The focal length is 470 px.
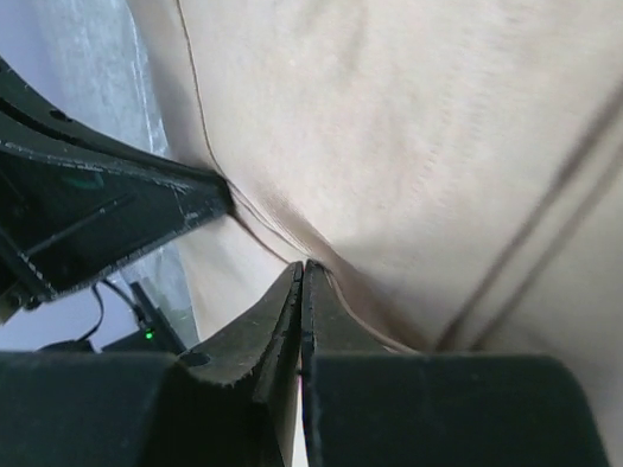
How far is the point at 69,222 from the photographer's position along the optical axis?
192mm

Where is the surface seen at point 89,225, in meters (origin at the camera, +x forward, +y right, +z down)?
(0.192, -0.091, -0.003)

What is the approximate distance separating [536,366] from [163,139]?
0.279m

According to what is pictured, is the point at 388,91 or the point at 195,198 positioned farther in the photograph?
the point at 195,198

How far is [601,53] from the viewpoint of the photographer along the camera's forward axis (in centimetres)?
6.3

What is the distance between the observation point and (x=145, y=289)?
1.864 ft

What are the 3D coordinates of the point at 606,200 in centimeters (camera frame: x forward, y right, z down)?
(7.0, 4.5, -0.5)

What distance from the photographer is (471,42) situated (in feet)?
0.261

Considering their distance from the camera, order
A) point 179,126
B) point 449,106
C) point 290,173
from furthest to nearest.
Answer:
1. point 179,126
2. point 290,173
3. point 449,106

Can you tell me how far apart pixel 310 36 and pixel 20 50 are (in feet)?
1.973

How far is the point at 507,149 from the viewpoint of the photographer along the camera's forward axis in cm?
8.1

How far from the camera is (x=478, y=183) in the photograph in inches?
3.49

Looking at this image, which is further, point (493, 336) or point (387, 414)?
point (493, 336)

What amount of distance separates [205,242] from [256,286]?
0.158ft

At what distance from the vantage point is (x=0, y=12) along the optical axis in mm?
541

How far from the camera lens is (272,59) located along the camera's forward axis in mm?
135

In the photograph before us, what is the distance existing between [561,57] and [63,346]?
553 millimetres

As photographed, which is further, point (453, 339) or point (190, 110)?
point (190, 110)

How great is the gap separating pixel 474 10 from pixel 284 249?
11.1cm

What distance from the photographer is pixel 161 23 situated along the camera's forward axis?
18.9 centimetres

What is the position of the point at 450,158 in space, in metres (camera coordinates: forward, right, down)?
(0.093, 0.028, -0.015)

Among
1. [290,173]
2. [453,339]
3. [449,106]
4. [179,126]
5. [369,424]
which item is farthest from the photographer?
[179,126]

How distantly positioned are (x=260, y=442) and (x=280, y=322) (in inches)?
1.27
